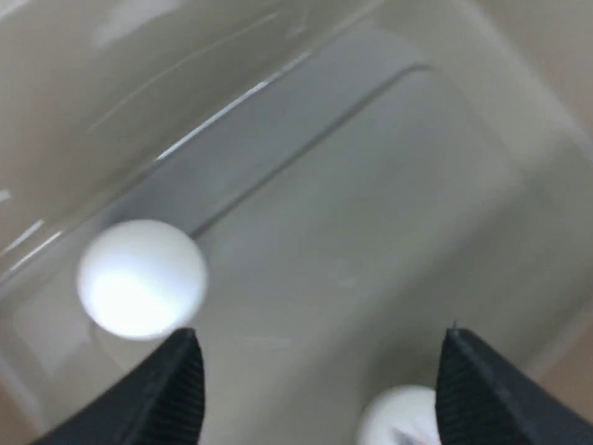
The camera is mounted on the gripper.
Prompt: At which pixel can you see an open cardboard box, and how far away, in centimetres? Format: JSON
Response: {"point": null, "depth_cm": null}

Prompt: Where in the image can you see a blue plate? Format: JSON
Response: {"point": null}

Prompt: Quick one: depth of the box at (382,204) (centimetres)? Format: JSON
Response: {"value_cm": 23.7}

